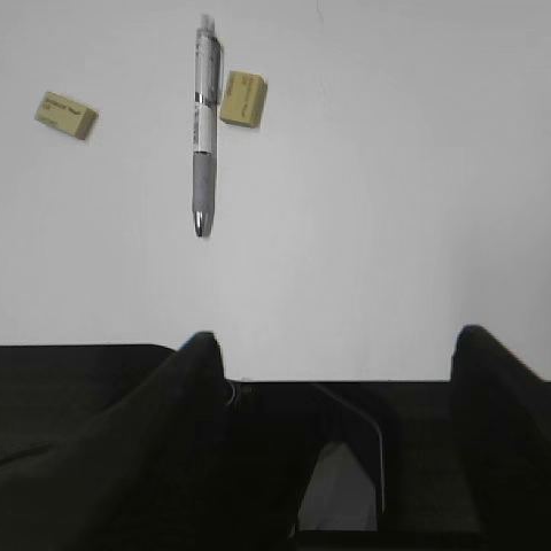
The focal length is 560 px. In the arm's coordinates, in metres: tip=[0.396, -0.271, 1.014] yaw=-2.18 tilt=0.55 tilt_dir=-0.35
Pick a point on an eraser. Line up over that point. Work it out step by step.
Eraser: at (60, 111)
Going straight down, the gripper lands at: (389, 332)
Offset right in the image ≈ -0.207 m
Offset up in the image ≈ 0.142 m
Image right, in the arm's axes = (cos(yaw), sin(yaw)) = (cos(-2.18), sin(-2.18)) = (-0.572, -0.820)
Image up, in the arm's axes = (-sin(yaw), cos(yaw)) = (0.820, -0.572)
Move = offset right × image right + offset up × image up = -0.207 × (-0.572, -0.820) + 0.142 × (0.820, -0.572) = (0.235, 0.089) m
Goal = tip + move = (0.396, -0.271) + (0.235, 0.089) = (0.631, -0.182) m
Distance to move = √(0.235² + 0.089²) = 0.251 m
Lined up before moving (within 0.02 m)? 0.251 ≥ 0.02, so no
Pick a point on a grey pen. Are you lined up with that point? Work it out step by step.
Grey pen: at (208, 45)
Going straight down, the gripper lands at: (389, 332)
Offset right in the image ≈ -0.110 m
Offset up in the image ≈ 0.183 m
Image right, in the arm's axes = (cos(yaw), sin(yaw)) = (cos(-2.18), sin(-2.18)) = (-0.572, -0.820)
Image up, in the arm's axes = (-sin(yaw), cos(yaw)) = (0.820, -0.572)
Move = offset right × image right + offset up × image up = -0.110 × (-0.572, -0.820) + 0.183 × (0.820, -0.572) = (0.213, -0.014) m
Goal = tip + move = (0.396, -0.271) + (0.213, -0.014) = (0.609, -0.285) m
Distance to move = √(0.213² + (-0.014)²) = 0.213 m
Lined up (within 0.02 m)? 0.213 ≥ 0.02, so no
